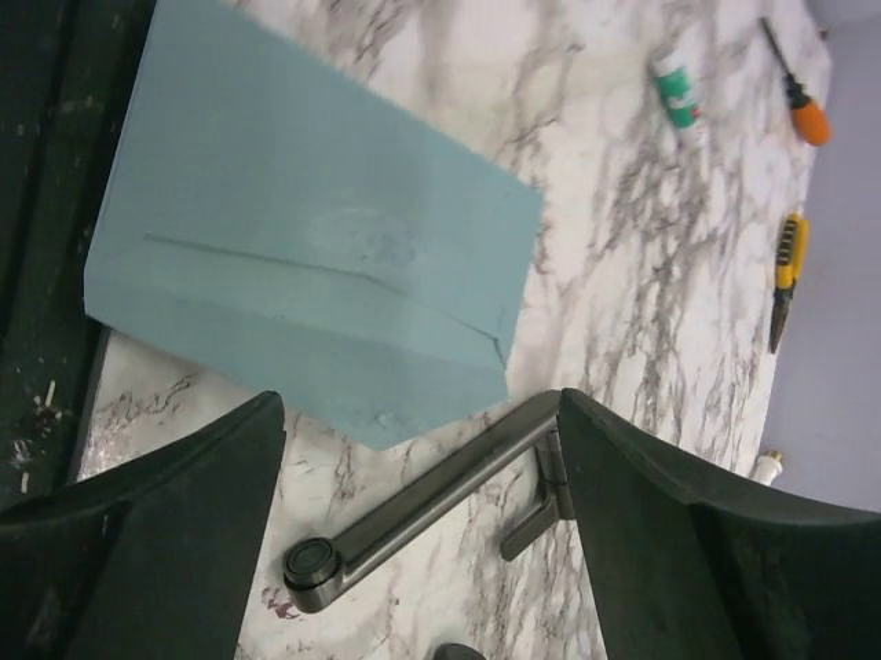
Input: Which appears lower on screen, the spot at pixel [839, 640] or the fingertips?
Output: The spot at pixel [839, 640]
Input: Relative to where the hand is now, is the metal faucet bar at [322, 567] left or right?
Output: Left
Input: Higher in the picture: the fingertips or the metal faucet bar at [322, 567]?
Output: The fingertips
